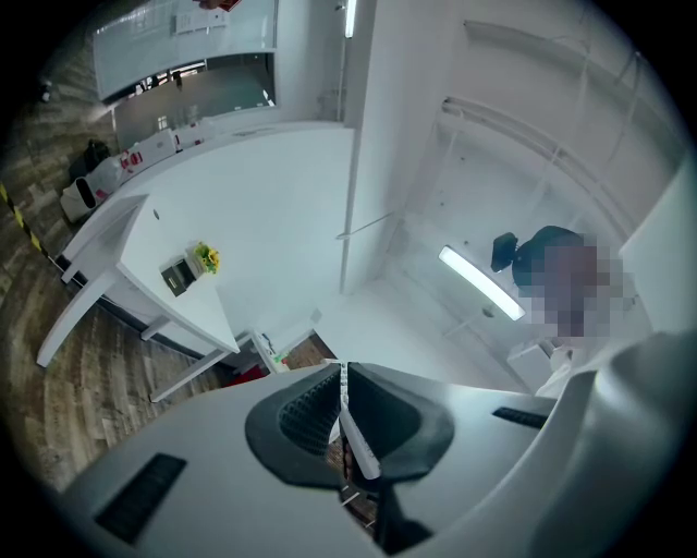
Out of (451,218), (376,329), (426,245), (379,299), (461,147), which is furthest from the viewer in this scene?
(379,299)

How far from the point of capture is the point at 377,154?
4.248ft

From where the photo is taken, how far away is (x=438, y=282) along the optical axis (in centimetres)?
248.2

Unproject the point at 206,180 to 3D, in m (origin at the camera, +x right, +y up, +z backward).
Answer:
(-0.771, 0.553, -0.655)

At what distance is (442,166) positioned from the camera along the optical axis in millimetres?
1737

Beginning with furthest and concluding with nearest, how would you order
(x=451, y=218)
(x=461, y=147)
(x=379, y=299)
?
(x=379, y=299), (x=451, y=218), (x=461, y=147)

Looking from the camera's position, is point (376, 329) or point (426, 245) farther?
point (376, 329)

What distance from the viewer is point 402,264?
2864mm

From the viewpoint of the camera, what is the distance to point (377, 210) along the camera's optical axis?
6.286 feet

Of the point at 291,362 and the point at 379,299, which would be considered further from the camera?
the point at 379,299

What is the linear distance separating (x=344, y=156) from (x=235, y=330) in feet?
6.69

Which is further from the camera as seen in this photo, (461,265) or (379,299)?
(379,299)

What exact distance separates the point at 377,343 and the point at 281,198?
2382mm

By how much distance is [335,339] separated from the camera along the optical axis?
254.0 cm

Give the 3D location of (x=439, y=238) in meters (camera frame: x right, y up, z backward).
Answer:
(1.330, 0.620, -2.163)

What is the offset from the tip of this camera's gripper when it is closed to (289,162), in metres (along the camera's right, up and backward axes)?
(-0.393, 0.839, -0.816)

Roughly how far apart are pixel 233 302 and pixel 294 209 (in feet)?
3.29

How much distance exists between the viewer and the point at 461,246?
2085 mm

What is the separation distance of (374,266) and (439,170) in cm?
182.9

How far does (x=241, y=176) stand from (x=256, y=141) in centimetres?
22.2

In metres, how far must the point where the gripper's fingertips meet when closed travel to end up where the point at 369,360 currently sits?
2.58

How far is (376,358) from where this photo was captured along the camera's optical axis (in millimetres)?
2412

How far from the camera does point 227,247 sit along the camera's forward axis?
101.1 centimetres

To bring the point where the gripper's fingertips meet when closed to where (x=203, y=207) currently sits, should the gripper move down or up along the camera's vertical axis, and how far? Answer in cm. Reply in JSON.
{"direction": "up", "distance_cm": 48.2}

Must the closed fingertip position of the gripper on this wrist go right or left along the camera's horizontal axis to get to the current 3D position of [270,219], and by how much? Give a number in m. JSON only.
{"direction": "left", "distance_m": 0.579}

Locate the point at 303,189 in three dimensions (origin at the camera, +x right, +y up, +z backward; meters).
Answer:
(-0.334, 0.702, -1.141)

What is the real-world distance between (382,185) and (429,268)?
1520mm
